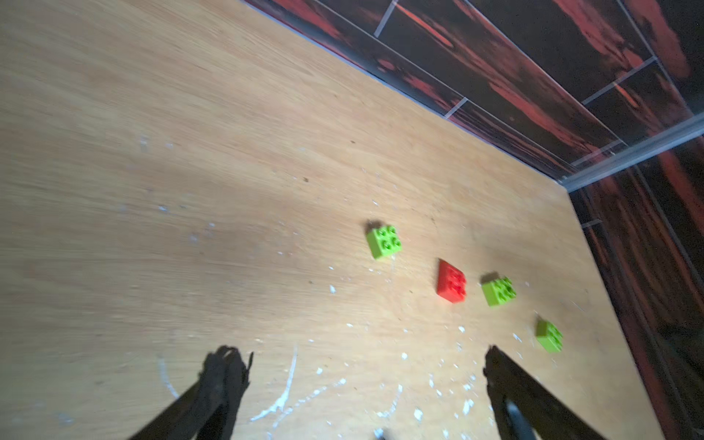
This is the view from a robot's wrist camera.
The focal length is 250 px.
Q1. how much deeper in the frame is the point at column 487, row 135 than the point at column 250, row 349
I need it in mm. A rough figure will do. Number only.
A1. 389

Q2. Where along the depth axis is the point at column 404, row 364, counting from the camera in mm? A rough figure will do. Number only.
A2. 272

Q3. I want to know how far the point at column 256, row 50 is from the camera. I need it in mm. A rough figure will do. Number only.
A3. 335

Q4. At what distance from the camera does the point at column 399, row 70 appear in mm? A rough figure will do. Number only.
A4. 452

Q5. Which is more close to camera, the point at column 225, row 393 or the point at column 541, row 118?
A5. point at column 225, row 393

